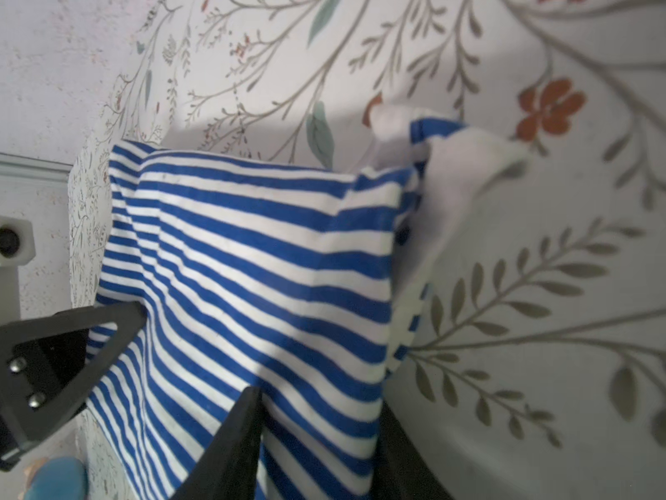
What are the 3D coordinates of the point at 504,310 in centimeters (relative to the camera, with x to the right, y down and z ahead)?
(4.4, 1.4, 7.7)

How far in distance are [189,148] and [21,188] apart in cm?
61.7

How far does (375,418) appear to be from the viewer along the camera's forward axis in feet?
0.231

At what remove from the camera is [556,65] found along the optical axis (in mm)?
69

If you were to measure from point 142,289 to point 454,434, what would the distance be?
0.182 meters

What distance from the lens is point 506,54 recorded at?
0.075 meters

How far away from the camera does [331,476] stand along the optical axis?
0.072 meters

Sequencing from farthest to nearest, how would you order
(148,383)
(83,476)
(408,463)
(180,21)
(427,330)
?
(83,476) → (180,21) → (148,383) → (427,330) → (408,463)

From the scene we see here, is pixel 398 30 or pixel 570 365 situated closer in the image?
pixel 570 365

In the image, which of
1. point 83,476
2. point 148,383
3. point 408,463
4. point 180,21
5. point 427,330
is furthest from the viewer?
point 83,476

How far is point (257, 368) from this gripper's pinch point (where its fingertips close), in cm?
2.2

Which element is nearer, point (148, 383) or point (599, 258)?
point (599, 258)

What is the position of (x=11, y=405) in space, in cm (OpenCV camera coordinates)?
(-16.1, 7.3, 12.7)

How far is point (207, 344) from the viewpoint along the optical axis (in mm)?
119

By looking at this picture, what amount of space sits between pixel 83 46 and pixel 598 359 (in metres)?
0.479

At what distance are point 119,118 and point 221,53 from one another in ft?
0.712

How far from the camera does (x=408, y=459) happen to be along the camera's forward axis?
2.50 inches

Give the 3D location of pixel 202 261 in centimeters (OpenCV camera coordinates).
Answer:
(-5.9, 0.5, 12.0)

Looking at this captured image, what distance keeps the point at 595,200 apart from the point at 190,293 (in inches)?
5.70

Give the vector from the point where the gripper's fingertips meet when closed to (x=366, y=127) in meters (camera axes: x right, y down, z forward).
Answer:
(0.019, -0.090, 0.004)

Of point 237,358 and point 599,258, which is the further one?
point 237,358

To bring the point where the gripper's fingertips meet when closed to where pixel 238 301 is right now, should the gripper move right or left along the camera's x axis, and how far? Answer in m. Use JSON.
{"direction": "left", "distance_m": 0.029}

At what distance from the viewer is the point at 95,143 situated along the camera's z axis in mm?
360

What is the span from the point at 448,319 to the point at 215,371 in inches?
3.63

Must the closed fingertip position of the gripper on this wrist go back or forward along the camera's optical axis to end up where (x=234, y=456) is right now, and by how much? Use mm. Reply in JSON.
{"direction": "back", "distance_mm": 33}

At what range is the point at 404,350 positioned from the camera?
91 mm

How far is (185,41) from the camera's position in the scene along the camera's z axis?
0.610ft
